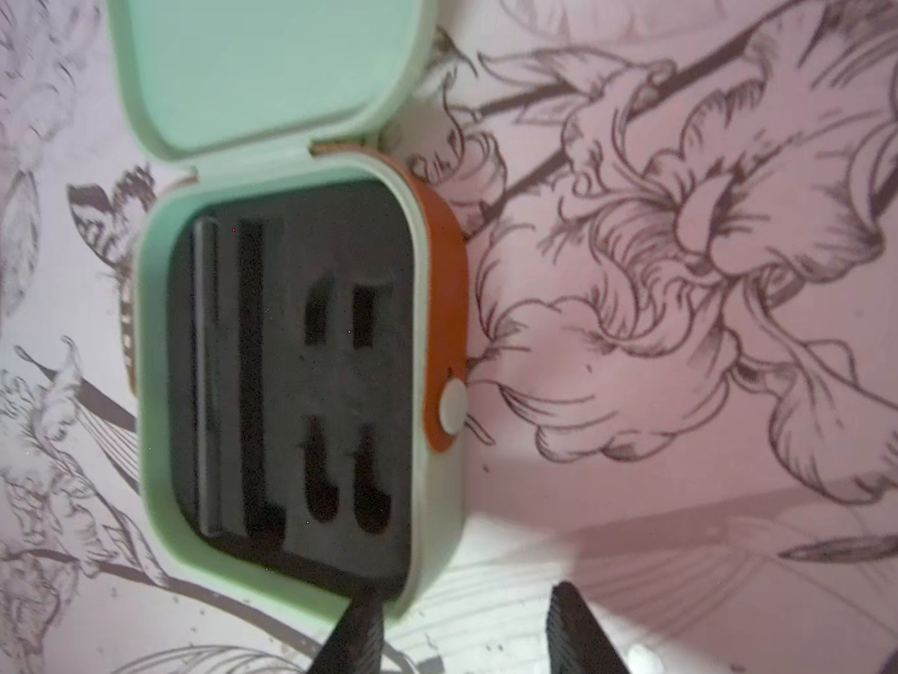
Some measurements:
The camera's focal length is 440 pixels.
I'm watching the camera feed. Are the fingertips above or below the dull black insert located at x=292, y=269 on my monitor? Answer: Below.
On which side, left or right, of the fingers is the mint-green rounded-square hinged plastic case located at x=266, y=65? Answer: Left.
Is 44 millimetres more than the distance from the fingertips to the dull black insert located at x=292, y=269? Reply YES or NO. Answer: NO.
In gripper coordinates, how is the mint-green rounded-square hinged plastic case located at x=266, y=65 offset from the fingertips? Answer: 55 millimetres left, 100 millimetres up, 78 millimetres forward.
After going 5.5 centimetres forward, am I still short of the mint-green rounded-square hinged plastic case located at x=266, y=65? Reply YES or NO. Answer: YES.
